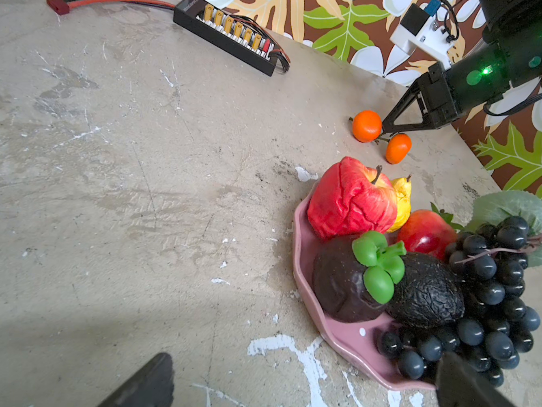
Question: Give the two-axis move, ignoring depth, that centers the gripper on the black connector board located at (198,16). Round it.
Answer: left by 0.14 m, up by 0.14 m

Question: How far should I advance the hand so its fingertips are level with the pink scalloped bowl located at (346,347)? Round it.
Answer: 0.07 m

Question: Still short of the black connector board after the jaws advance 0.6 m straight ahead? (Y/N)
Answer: N

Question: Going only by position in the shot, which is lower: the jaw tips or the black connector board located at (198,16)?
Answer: the jaw tips

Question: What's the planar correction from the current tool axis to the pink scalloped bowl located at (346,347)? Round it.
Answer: right by 0.03 m, down by 0.07 m

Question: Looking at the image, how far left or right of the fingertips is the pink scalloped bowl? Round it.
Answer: right by 0.03 m

